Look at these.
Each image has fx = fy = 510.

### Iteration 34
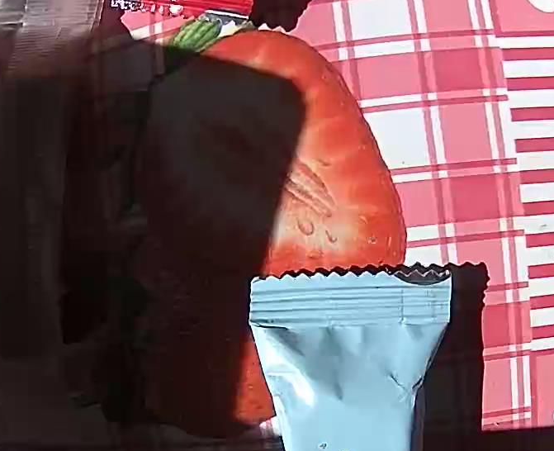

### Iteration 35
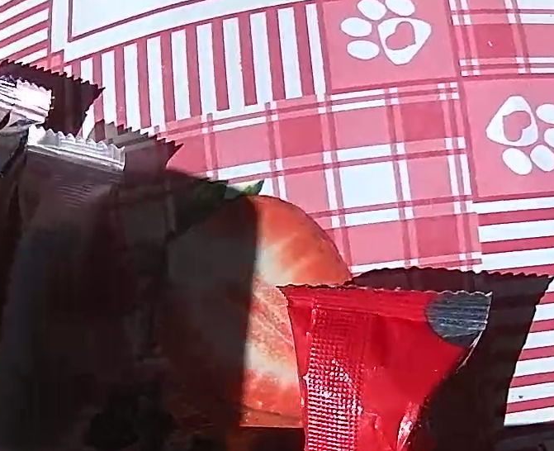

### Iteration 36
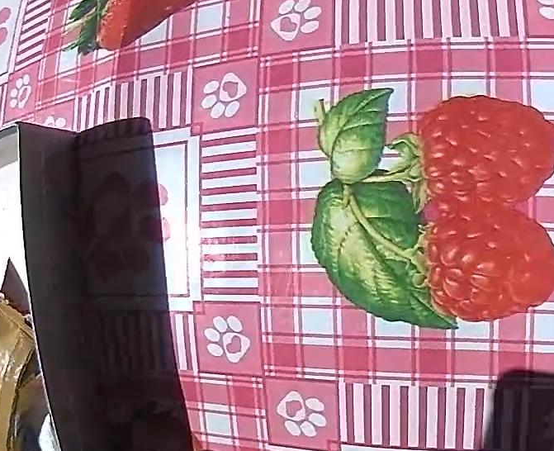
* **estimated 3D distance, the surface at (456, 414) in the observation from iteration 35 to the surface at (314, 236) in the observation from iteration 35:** 0.05 m
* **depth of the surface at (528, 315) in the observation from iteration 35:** 0.10 m
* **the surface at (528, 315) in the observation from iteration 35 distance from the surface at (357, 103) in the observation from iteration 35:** 0.06 m
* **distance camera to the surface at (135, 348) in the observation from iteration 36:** 0.21 m
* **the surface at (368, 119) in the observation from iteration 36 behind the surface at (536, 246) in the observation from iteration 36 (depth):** 0.02 m
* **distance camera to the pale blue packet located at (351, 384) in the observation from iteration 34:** 0.09 m
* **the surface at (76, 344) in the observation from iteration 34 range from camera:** 0.11 m
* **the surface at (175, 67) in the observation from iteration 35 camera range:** 0.12 m
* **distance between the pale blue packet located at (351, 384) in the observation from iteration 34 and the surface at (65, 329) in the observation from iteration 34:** 0.07 m
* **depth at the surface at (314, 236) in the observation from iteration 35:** 0.11 m
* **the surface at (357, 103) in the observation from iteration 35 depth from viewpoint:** 0.11 m
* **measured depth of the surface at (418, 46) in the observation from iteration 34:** 0.09 m
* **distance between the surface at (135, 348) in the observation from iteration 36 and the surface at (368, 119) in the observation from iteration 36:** 0.13 m
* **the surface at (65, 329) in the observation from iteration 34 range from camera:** 0.11 m
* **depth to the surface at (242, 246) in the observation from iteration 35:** 0.11 m
